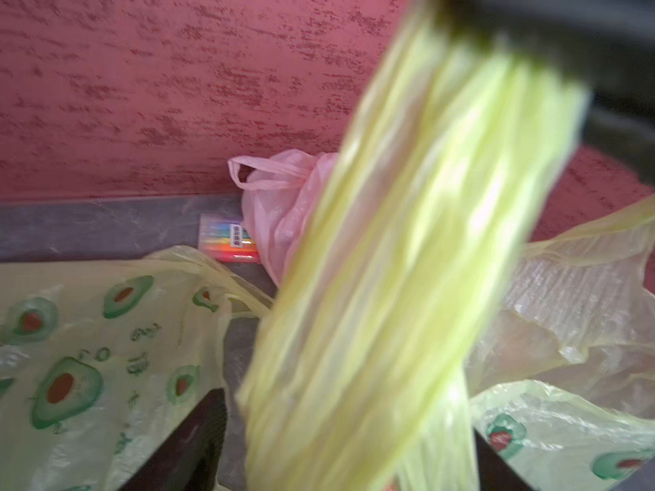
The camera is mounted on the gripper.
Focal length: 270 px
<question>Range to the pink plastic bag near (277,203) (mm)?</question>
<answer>434 millimeters.</answer>
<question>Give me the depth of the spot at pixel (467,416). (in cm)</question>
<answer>4.6 centimeters.</answer>
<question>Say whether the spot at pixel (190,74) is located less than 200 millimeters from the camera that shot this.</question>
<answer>Nope.</answer>
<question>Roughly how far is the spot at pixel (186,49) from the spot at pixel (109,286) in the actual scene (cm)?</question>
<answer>31.1 centimeters.</answer>
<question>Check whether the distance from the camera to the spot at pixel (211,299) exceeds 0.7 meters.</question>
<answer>Nope.</answer>
